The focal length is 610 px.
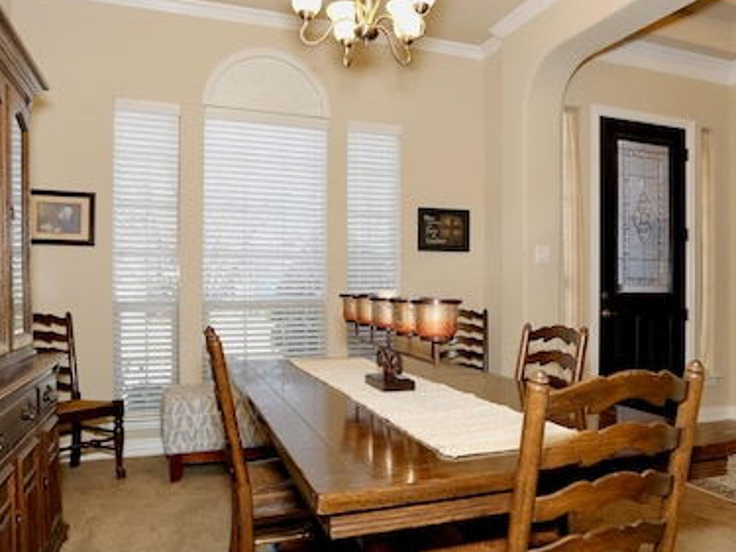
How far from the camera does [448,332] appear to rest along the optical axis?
199 centimetres

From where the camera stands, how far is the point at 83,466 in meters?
3.97

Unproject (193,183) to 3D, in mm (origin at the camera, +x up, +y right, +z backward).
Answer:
(625, -1185, -4301)

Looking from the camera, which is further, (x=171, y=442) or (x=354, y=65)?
(x=354, y=65)

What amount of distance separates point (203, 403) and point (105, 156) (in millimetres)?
1768

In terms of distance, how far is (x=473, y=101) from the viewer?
4.95 metres

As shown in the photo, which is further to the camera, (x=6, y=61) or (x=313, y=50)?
(x=313, y=50)

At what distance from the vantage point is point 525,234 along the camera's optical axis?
14.2ft

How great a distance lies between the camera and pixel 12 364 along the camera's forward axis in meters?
2.42

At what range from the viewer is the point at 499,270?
15.4ft

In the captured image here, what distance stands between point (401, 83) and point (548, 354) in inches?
114

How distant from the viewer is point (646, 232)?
4967mm

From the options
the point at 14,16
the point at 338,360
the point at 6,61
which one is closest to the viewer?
the point at 6,61

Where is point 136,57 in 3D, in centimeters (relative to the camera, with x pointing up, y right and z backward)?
(145, -153, -425)

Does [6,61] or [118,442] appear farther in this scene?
[118,442]

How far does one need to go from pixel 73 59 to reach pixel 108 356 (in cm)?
194

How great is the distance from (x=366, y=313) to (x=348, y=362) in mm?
670

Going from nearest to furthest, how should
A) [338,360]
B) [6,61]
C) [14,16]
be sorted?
1. [6,61]
2. [338,360]
3. [14,16]

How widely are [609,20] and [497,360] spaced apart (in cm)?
249

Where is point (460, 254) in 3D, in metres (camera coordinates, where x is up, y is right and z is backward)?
(0.17, 0.76, -4.89)

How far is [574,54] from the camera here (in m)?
4.07

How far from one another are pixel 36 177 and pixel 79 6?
3.77ft

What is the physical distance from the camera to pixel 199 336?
428 cm
